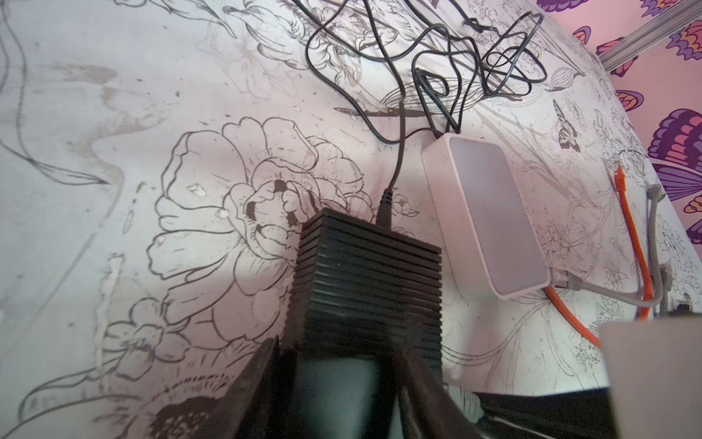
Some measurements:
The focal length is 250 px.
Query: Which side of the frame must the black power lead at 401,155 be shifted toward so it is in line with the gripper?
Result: left
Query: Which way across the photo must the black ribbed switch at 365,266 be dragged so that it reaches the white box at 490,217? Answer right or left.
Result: right
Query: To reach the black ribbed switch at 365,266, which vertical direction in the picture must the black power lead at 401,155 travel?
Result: down
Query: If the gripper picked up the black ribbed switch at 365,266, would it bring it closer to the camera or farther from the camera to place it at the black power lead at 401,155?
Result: farther
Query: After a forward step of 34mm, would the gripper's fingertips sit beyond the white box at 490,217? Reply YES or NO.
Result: NO
